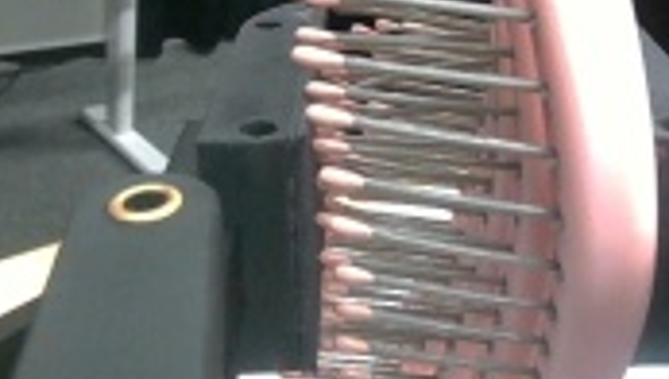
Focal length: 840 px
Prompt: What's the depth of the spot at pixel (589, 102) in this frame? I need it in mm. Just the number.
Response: 71

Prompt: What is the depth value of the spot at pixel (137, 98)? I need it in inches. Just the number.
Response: 85.9

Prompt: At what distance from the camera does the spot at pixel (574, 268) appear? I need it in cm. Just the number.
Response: 7.4

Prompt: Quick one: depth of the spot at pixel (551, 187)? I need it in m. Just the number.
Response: 0.077

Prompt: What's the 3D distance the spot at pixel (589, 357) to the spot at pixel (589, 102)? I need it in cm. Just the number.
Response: 2.4

